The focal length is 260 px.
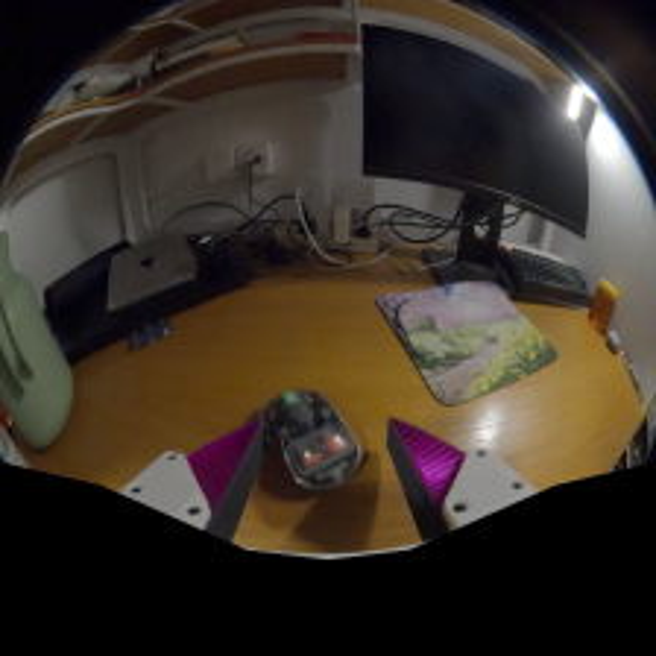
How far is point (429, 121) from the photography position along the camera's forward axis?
0.27m

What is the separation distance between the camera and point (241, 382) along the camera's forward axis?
25.9cm

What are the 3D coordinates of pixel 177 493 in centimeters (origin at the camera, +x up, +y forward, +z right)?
(-6.2, 6.6, -5.6)

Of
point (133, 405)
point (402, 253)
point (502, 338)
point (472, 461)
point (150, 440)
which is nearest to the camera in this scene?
point (472, 461)

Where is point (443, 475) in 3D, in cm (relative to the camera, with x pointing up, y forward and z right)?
(-6.2, 8.5, 4.8)

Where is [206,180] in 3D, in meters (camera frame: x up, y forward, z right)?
(0.377, 0.522, -0.313)

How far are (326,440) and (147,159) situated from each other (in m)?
0.85

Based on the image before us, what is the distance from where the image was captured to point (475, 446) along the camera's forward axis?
19.3 cm

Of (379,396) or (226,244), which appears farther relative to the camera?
(226,244)

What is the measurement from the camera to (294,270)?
467mm

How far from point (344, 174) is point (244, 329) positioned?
16.78 inches

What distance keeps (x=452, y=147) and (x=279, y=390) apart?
0.42 m

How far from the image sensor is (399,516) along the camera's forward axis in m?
0.15

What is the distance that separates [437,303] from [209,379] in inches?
13.45

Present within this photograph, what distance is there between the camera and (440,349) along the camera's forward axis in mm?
297

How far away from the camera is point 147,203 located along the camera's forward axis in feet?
1.85

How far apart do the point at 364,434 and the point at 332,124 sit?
2.016ft

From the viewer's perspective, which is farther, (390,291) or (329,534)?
(390,291)

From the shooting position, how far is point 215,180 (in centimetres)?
52.4

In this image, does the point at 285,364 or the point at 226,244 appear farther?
the point at 226,244

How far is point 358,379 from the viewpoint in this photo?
0.27m

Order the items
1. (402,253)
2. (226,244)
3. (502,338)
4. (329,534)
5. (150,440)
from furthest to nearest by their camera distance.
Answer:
(226,244) > (402,253) > (502,338) > (150,440) > (329,534)

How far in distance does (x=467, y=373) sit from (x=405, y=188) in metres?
0.51
